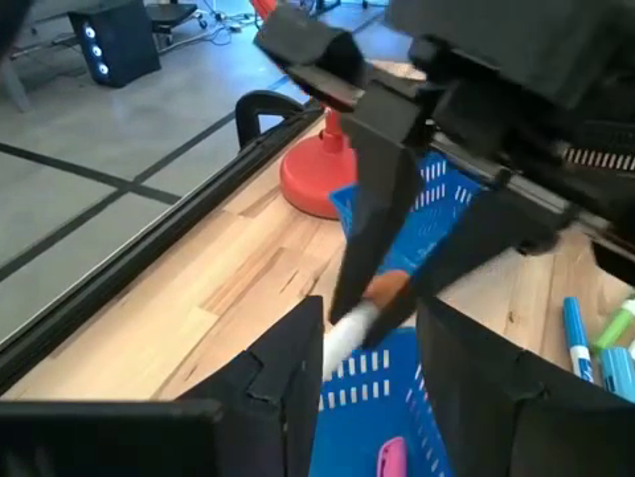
Project the fingertip-to-light blue Expo marker at (576, 335) vector onto the approach axis: how long is it? [cm] Round it.
=> 16 cm
The green-capped marker at (623, 317) sits on which side of the fingers, left or right?
=> Right
Identify whether the light blue Expo marker at (576, 335) is left or right of the gripper in the image.
=> Right
Would the green-capped marker at (623, 317) remain out ahead of the end effector after it moves 40 cm forward? (Y/N)
=> N
wrist camera vertical offset from the gripper axis to the light blue Expo marker at (576, 335)
[cm] Round it.
=> 11 cm down
